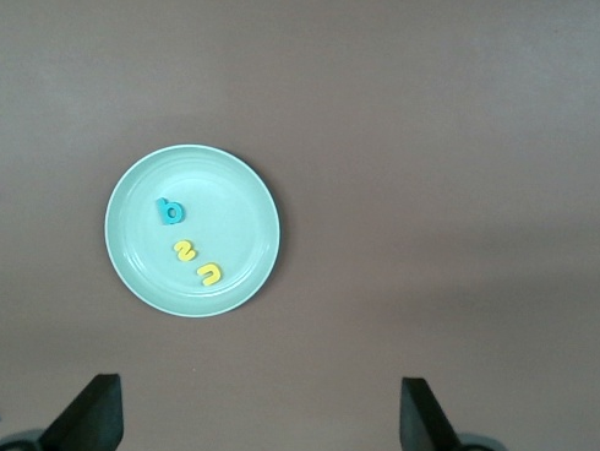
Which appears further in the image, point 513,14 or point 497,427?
point 497,427

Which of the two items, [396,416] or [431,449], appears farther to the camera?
[396,416]

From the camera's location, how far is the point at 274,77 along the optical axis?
1.747 feet

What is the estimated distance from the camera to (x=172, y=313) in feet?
1.819

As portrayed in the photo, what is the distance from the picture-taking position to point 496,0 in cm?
52.0

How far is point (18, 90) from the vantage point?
1.747 ft

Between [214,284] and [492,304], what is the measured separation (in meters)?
0.337

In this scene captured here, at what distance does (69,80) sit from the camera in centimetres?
53.1

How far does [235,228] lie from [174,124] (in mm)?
139

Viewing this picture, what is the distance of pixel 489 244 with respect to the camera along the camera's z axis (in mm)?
566

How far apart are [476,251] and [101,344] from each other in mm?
472

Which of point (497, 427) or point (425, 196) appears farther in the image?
point (497, 427)

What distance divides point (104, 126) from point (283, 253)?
253mm

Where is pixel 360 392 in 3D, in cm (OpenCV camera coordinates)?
(7.6, 20.9, 59.7)

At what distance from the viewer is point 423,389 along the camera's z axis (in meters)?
0.138

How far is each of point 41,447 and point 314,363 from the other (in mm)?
498

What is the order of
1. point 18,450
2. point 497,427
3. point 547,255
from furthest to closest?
point 497,427, point 547,255, point 18,450

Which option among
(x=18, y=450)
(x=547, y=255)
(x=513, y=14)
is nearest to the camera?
(x=18, y=450)

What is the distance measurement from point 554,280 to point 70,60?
24.54 inches

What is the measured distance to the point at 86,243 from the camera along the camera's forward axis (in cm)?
56.3

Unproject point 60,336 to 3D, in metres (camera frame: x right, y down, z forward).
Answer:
(-0.295, 0.137, 0.582)

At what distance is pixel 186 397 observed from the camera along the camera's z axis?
0.597 m

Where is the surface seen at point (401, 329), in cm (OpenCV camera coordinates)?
(12.4, 12.6, 58.3)
